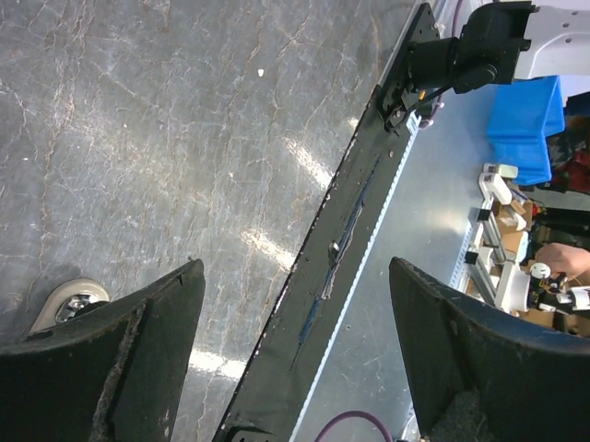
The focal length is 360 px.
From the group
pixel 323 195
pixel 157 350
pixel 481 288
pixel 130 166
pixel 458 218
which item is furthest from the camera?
pixel 481 288

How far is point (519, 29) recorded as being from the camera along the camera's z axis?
1.337 ft

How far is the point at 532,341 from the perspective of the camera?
6.6 cm

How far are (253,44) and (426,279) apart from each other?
28.1 centimetres

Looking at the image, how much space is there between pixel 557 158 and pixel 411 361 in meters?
3.894

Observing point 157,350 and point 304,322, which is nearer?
point 157,350

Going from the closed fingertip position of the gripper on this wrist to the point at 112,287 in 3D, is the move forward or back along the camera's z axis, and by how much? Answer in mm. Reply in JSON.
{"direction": "forward", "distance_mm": 108}

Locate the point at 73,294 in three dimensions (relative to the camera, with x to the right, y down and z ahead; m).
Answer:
(-0.148, 0.047, 0.233)

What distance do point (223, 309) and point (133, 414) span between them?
0.252 m

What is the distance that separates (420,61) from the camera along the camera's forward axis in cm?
48.1

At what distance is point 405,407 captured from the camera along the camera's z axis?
66.6cm

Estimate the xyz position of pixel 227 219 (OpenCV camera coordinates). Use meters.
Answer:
(-0.066, -0.002, 0.324)

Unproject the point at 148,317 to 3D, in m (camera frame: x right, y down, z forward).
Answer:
(-0.040, 0.025, 0.095)

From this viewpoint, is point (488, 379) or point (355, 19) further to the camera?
point (355, 19)

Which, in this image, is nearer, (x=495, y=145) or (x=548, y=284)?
(x=495, y=145)

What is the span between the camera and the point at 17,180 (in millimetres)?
209

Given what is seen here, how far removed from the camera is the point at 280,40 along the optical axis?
342mm

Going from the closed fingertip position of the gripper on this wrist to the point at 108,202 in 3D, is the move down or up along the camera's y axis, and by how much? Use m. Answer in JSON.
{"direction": "up", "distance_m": 0.033}

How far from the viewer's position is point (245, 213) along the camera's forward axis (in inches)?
13.32

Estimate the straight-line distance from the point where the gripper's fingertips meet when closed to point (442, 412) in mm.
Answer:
74

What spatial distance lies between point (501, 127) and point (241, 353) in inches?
29.23

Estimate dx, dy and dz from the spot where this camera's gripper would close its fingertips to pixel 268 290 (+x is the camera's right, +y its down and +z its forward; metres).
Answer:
(-0.031, 0.052, 0.225)

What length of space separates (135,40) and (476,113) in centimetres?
70.4

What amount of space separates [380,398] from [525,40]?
1.769 feet

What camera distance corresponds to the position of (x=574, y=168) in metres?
3.240

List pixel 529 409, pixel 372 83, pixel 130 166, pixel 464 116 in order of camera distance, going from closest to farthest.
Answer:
pixel 529 409
pixel 130 166
pixel 372 83
pixel 464 116

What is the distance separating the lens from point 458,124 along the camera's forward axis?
69.0cm
